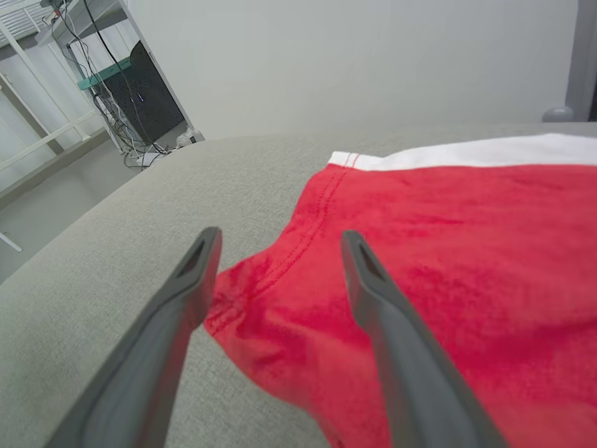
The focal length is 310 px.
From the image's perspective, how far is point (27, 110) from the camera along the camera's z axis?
2212 millimetres

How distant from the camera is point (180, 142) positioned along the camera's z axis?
171.2 cm

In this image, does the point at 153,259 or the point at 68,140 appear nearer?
the point at 153,259

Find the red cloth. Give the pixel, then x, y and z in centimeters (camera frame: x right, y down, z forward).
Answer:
[479, 261], at (6.5, 1.3, 11.2)

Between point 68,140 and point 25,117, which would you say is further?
point 68,140

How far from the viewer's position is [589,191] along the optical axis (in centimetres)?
11.7

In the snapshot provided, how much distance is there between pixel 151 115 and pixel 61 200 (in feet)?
2.894

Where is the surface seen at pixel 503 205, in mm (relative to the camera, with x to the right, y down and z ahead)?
(85, -8, 130)

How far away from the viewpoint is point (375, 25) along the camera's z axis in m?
0.542

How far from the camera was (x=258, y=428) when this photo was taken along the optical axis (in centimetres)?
14.3

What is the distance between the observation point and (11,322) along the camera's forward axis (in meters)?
0.292

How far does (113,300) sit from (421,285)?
251 mm

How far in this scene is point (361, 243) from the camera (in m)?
0.100

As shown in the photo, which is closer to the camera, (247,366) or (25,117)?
(247,366)

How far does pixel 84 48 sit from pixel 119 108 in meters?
0.357

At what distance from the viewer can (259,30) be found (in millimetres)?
673

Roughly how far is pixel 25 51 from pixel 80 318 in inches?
116.73

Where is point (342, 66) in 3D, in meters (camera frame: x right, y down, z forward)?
(0.090, -0.324, 0.628)
